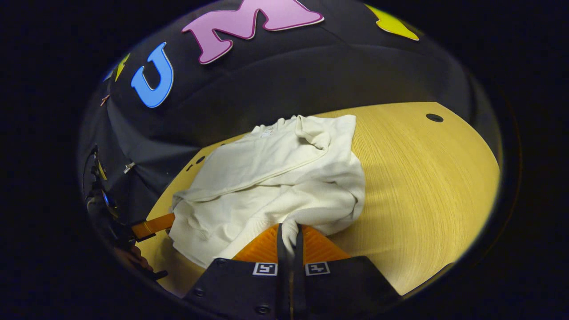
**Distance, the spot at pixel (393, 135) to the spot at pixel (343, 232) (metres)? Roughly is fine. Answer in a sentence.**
The estimated distance from the spot at pixel (343, 232) to the spot at pixel (393, 135) is 0.23 m.

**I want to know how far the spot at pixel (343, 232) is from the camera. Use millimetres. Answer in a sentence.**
The z-distance from the camera to the spot at pixel (343, 232) is 142 mm.

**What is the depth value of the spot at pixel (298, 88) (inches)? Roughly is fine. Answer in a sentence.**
From the lens, the spot at pixel (298, 88) is about 14 in away.

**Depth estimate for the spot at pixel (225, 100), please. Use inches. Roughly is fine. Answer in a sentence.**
The range from the camera to the spot at pixel (225, 100) is 16 in.

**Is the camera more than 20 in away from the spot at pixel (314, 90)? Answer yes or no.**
No.

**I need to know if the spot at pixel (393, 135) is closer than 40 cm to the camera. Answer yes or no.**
Yes.

